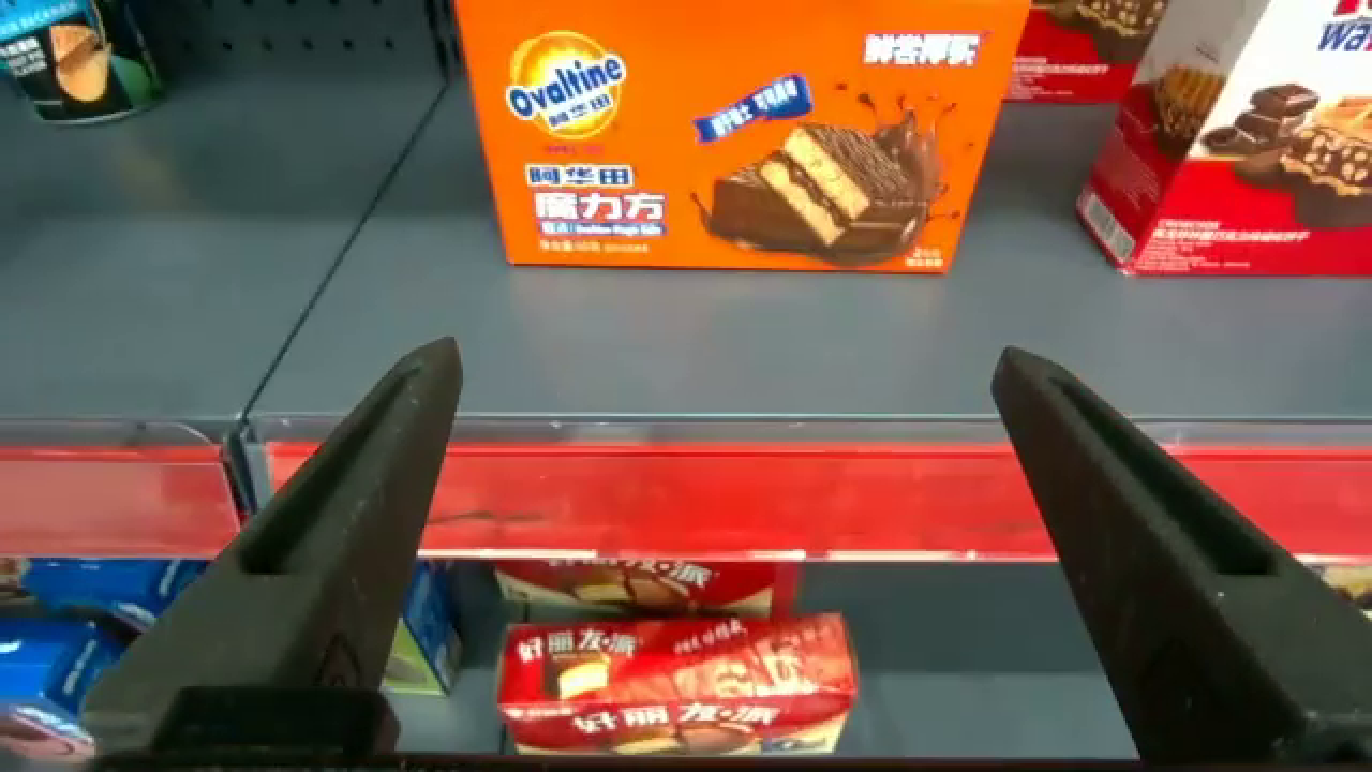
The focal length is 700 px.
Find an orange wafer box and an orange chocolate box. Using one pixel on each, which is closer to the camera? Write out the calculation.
Orange wafer box: at (755, 136), depth ≈ 25.3 cm
Orange chocolate box: at (682, 687), depth ≈ 50.3 cm
Compare the depths: 25.3 < 50.3
Closer to the camera: orange wafer box
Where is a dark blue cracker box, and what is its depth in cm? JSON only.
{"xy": [58, 652], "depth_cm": 49.7}
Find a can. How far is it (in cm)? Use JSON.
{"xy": [78, 65], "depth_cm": 37.7}
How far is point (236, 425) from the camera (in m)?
0.232
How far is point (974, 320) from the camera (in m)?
0.267
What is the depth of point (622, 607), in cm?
63.9
